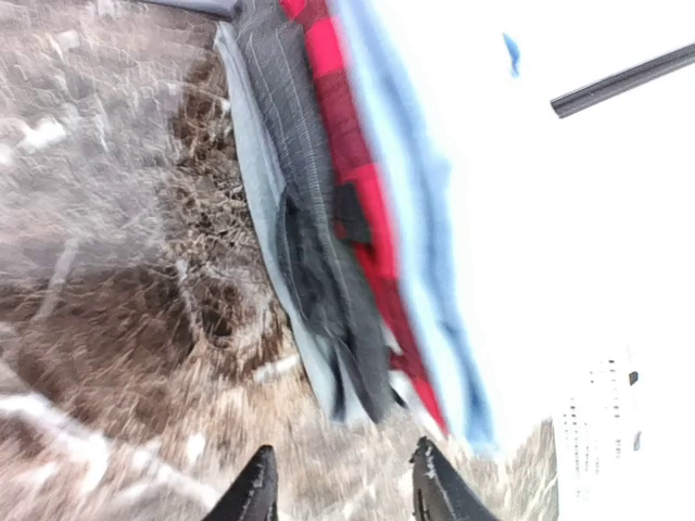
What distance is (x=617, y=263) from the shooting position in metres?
0.493

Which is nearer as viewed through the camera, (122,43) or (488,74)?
(488,74)

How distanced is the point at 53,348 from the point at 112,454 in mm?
44

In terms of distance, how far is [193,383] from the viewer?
137mm

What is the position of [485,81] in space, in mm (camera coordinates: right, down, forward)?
(52, -64, 114)

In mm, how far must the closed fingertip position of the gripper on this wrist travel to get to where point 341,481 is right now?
98

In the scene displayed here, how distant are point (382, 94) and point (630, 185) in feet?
1.914

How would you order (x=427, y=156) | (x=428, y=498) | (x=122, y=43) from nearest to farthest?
(x=428, y=498) < (x=427, y=156) < (x=122, y=43)

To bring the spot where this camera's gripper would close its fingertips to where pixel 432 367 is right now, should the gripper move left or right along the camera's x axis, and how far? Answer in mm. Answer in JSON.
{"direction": "right", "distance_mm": 26}

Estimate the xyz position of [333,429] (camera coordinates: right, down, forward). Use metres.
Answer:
(-0.002, 0.085, 0.176)

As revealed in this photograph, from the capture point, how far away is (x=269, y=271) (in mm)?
173

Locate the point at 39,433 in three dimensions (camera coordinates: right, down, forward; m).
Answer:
(-0.104, 0.060, 0.091)

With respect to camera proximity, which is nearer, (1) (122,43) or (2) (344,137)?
(2) (344,137)

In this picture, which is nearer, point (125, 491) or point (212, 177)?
point (125, 491)

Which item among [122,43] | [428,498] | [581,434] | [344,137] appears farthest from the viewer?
[581,434]

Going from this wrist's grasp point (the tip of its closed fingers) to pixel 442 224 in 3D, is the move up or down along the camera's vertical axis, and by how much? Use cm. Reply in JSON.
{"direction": "up", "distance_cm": 6.4}

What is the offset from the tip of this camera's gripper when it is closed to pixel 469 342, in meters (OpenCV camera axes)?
(0.034, -0.031, 0.006)

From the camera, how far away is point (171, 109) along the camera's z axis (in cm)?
15.7

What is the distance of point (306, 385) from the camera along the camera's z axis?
0.570 feet

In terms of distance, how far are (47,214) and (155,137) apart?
0.200 feet

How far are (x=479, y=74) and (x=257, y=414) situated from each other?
0.162 metres

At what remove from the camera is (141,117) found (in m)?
0.146

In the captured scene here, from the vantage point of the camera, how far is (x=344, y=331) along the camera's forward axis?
13.8 centimetres

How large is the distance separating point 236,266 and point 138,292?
0.154 feet

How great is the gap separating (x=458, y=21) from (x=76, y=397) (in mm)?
201

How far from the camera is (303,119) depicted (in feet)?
0.425

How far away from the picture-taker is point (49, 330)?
10.4 cm
